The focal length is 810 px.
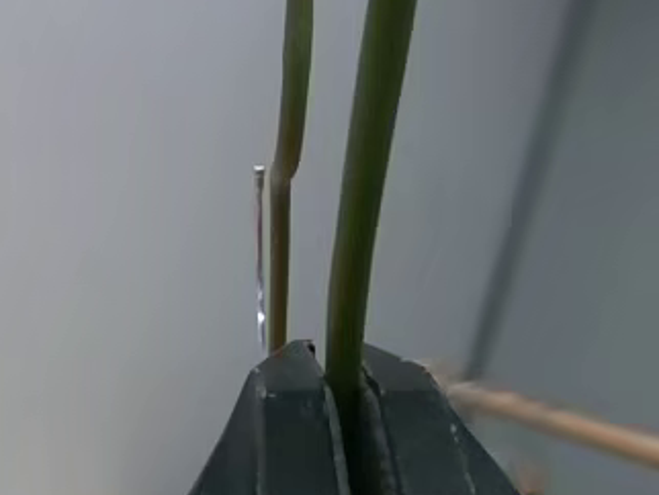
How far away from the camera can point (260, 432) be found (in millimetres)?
73

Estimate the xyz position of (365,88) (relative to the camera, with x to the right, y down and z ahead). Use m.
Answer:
(0.003, -0.014, 0.074)

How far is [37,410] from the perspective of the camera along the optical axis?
74.7cm

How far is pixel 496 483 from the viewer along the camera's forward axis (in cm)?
7.0

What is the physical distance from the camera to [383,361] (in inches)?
3.31

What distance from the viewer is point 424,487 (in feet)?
0.22

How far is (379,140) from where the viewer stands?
3.04 inches

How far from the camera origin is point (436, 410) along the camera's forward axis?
7.7 cm

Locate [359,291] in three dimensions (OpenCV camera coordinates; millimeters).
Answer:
(3, 5, 83)

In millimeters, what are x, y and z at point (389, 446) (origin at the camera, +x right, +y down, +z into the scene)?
(5, 18, 72)

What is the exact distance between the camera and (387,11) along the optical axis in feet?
0.23

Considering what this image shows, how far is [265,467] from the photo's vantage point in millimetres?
69
